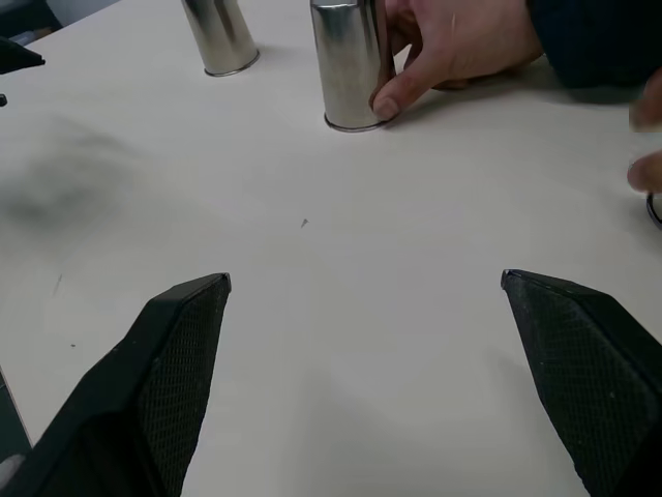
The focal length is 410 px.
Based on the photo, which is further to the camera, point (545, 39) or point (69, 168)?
point (69, 168)

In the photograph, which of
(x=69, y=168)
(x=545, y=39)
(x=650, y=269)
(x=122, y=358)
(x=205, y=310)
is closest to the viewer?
(x=122, y=358)

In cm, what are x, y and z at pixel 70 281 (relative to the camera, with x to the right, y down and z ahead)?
(-15.6, 2.0, 24.8)

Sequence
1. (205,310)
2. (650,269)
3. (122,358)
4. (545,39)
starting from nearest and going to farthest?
(122,358)
(205,310)
(650,269)
(545,39)

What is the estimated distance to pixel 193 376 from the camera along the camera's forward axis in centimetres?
7.6

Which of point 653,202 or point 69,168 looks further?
point 69,168

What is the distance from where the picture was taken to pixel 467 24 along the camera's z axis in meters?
0.25

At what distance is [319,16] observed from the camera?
252mm

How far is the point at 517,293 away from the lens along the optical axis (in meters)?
0.10

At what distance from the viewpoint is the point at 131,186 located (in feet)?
0.99

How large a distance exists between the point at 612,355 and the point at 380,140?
23.5 cm

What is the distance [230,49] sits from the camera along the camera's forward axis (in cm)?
39.2

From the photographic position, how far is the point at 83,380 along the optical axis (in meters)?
0.06

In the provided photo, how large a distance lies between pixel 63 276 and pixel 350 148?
0.664ft

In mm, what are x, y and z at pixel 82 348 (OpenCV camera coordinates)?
(-128, 53, 212)

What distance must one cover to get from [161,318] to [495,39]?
271mm

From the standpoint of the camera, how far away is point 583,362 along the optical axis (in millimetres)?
71

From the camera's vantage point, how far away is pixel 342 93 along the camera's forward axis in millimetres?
282

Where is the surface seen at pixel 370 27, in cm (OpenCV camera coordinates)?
(2.8, -13.9, 25.4)

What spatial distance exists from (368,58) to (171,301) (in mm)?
237

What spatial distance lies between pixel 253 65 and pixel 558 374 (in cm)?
40.4

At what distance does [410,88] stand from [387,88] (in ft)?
0.05

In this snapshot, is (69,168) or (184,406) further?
(69,168)
